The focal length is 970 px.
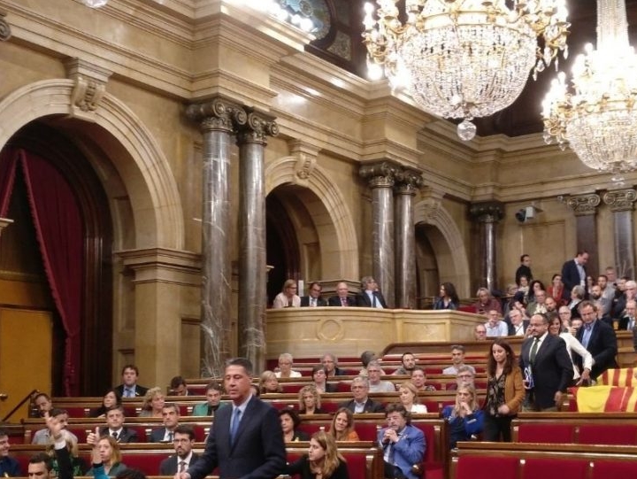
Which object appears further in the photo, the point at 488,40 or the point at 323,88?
the point at 323,88

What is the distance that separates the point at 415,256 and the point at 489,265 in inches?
68.8

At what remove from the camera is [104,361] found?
11337 mm

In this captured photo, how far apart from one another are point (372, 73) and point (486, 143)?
329 cm

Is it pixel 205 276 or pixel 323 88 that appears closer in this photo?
pixel 205 276

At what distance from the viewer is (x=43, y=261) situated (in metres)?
11.0

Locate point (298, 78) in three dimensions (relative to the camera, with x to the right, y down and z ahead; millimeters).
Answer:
(-249, -2118, 13072)

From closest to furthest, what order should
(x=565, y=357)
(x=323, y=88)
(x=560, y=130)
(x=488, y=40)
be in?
(x=565, y=357) < (x=488, y=40) < (x=560, y=130) < (x=323, y=88)

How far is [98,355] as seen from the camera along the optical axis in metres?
11.4

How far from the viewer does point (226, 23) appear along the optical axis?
11.5 metres

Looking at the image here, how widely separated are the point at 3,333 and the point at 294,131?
4.55 meters

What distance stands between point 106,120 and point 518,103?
837 cm

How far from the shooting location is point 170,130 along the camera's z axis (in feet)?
37.8

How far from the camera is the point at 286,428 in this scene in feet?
19.5

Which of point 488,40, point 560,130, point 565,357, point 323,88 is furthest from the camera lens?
point 323,88

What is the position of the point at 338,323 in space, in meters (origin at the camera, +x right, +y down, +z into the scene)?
(0.26, 1.08, 12.41)

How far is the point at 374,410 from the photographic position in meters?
7.47

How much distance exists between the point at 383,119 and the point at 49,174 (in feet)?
16.7

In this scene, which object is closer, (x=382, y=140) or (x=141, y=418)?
(x=141, y=418)

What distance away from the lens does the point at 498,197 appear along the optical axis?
16.9m

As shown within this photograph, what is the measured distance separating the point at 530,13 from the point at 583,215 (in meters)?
8.77

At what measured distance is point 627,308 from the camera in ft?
33.6

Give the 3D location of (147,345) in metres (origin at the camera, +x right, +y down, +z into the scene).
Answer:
(-1.90, 1.19, 11.01)
